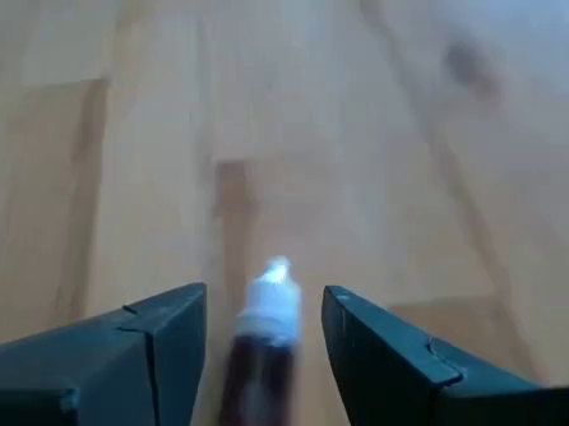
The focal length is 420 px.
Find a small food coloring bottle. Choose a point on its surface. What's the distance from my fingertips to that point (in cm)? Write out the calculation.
Where the fingertips would meet: at (272, 300), depth ≈ 10.9 cm
Small food coloring bottle: at (260, 351), depth ≈ 11.5 cm
Ahead = object depth - fingertip depth = 11.5 - 10.9 = 0.6 cm
Right of the fingertips ≈ -0.3 cm
Down from the fingertips ≈ 1.5 cm
Distance = √(ahead² + right² + down²) = √(0.6² + (-0.3)² + 1.5²) = 1.6 cm
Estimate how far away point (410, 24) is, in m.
0.206
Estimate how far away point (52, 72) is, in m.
0.205
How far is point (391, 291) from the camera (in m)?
0.135
